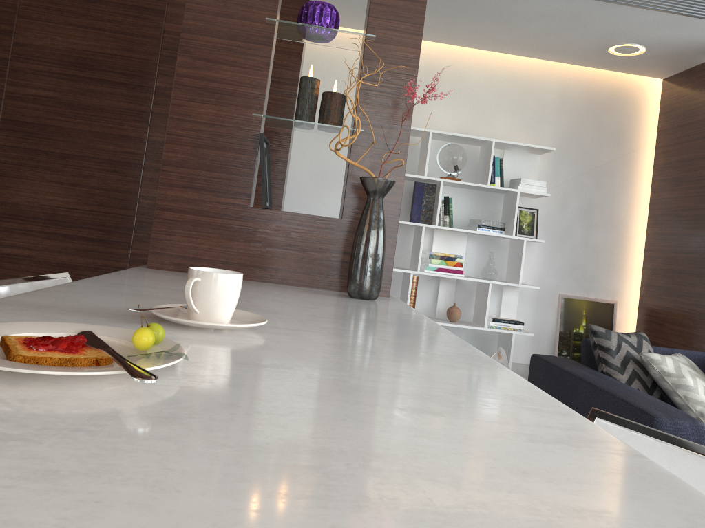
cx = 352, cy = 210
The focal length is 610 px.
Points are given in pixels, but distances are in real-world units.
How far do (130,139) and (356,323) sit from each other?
7.22ft

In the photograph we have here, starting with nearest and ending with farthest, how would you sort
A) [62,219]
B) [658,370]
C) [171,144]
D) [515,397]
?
[515,397], [171,144], [658,370], [62,219]

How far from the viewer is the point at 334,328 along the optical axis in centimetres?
108

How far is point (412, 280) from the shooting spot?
461cm

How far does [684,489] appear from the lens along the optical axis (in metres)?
0.48

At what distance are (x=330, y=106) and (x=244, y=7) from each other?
1.29 ft

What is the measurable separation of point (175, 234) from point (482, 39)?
11.4 ft

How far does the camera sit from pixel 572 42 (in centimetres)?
445

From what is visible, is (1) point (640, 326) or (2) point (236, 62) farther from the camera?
(1) point (640, 326)

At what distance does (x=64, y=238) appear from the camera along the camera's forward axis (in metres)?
2.96

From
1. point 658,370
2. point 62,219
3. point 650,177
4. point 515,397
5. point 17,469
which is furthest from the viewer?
point 650,177

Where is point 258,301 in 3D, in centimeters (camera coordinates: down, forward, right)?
(20, 134, -21)

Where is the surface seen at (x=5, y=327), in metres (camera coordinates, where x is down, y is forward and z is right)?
(0.13, 0.68, -0.39)

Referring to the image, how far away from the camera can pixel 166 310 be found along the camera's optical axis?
0.97 metres

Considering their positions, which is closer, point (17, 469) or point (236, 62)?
point (17, 469)

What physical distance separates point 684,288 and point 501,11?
2.37m

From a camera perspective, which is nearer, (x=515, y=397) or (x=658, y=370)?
(x=515, y=397)

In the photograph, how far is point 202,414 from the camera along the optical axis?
1.68 ft

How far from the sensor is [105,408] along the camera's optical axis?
1.63ft

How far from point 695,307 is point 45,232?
4.12m

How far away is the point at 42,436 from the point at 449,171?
14.4ft

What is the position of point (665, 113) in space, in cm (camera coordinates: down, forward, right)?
(-77, 489, 252)

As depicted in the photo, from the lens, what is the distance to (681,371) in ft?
8.23
